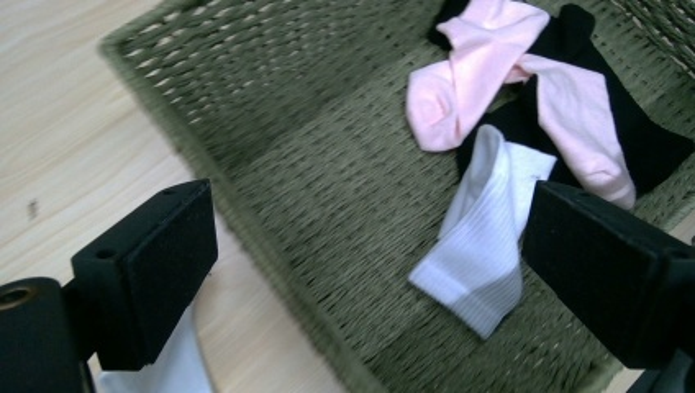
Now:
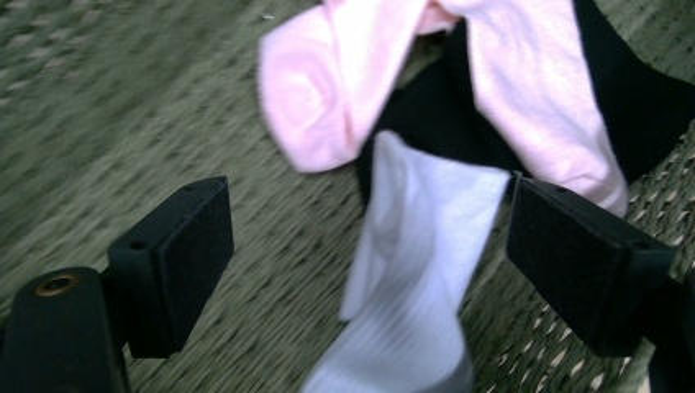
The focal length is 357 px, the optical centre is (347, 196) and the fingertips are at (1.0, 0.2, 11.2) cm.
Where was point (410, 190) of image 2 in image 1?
[499, 151]
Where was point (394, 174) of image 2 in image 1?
[490, 145]
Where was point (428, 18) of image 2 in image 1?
[512, 75]
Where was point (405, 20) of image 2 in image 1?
[499, 72]
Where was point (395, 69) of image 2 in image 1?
[490, 99]
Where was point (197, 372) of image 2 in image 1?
[341, 258]
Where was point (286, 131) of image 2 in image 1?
[419, 124]
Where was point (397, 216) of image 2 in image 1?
[488, 169]
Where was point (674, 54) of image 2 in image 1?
[677, 121]
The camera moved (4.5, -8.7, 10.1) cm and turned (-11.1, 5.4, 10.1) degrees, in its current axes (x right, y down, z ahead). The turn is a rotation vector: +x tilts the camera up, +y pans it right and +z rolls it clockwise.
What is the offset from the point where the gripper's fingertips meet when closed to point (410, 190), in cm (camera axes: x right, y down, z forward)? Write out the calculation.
In image 1: (499, 151)
Lens distortion: small
Without the rotation = (499, 151) rotated by (11.1, -5.4, -10.1) degrees = (451, 57)
Parallax in y = 57 - 190 = -133 px
Pixels from centre = 57 - 196 = -139 px
Depth = (focal length * move down - pixels from centre * move ahead) / parallax = (357 * (-8.7) - (-139) * 10.1) / (-133) = (-3105.9 - (-1403.9)) / (-133) = -1702 / (-133) = 12.8 cm
Right of the camera = (x - centre x) * depth / focal length = (410 - 347) * 12.8 / 357 = 2.3 cm
Down from the camera = (y - centre y) * depth / focal length = (190 - 196) * 12.8 / 357 = -0.2 cm
Offset = (right, down, depth) - fingertips = (2.3, -0.2, 12.8) - (1.0, 0.2, 11.2) = (1.3, -0.4, 1.6) cm
Is that point where the fingertips would close? no
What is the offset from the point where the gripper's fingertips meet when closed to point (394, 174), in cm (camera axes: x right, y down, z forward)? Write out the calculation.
In image 1: (490, 145)
Lens distortion: small
Without the rotation = (490, 145) rotated by (11.1, -5.4, -10.1) degrees = (441, 52)
Parallax in y = 52 - 174 = -122 px
Pixels from centre = 52 - 196 = -144 px
Depth = (focal length * move down - pixels from centre * move ahead) / parallax = (357 * (-8.7) - (-144) * 10.1) / (-122) = (-3105.9 - (-1454.4)) / (-122) = -1651.5 / (-122) = 13.5 cm
Right of the camera = (x - centre x) * depth / focal length = (394 - 347) * 13.5 / 357 = 1.8 cm
Down from the camera = (y - centre y) * depth / focal length = (174 - 196) * 13.5 / 357 = -0.8 cm
Offset = (right, down, depth) - fingertips = (1.8, -0.8, 13.5) - (1.0, 0.2, 11.2) = (0.8, -1.0, 2.3) cm
Is that point where the fingertips would close? no
